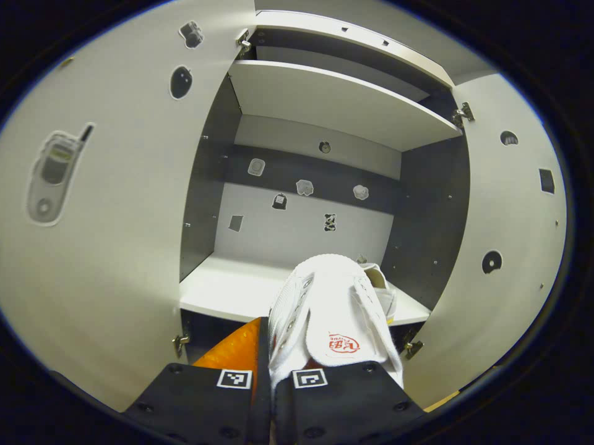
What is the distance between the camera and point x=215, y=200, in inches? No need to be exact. approx. 17 in
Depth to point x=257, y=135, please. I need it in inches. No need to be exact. approx. 18 in
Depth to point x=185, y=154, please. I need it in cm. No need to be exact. approx. 19 cm
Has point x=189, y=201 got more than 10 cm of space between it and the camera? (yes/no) yes
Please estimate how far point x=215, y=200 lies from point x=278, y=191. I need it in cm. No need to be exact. approx. 17 cm
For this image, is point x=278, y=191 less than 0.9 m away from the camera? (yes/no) yes
